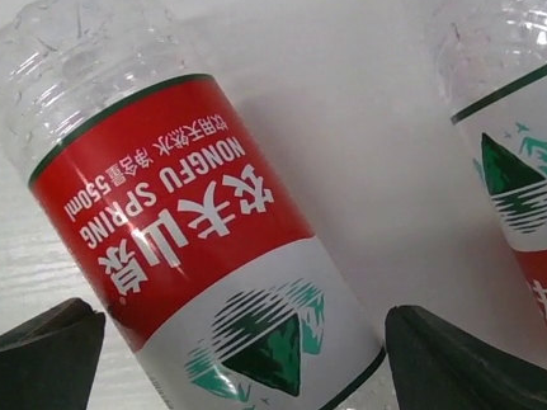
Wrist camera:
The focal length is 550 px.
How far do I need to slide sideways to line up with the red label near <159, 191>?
left 0.018 meters
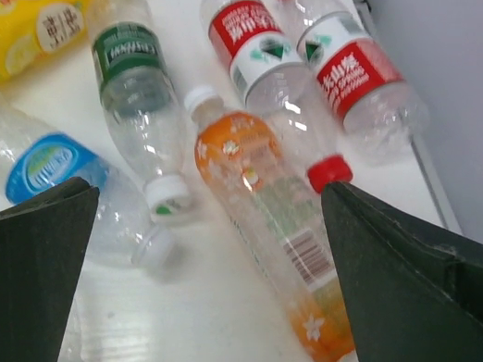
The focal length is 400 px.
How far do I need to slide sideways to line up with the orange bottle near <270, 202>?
right 0.039 meters
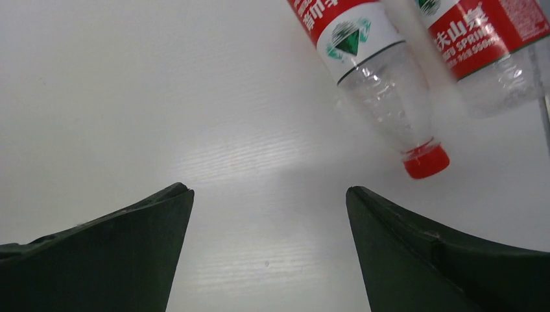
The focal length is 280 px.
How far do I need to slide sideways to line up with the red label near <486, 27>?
right 0.151 meters
